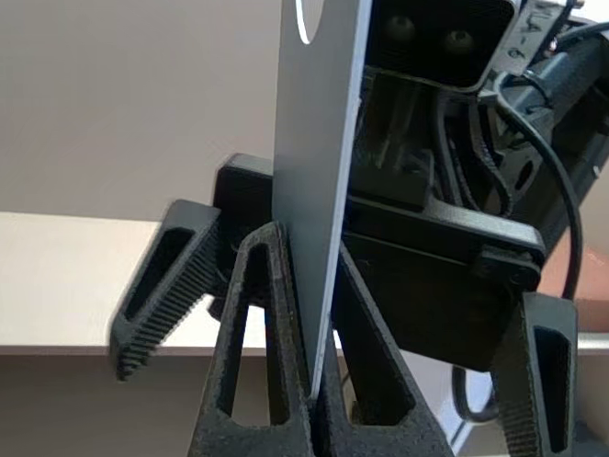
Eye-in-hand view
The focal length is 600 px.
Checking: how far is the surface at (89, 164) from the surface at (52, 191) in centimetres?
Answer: 9.1
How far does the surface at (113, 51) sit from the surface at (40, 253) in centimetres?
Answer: 38.3
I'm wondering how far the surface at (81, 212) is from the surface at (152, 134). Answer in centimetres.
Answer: 21.4
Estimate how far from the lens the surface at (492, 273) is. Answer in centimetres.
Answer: 19.8
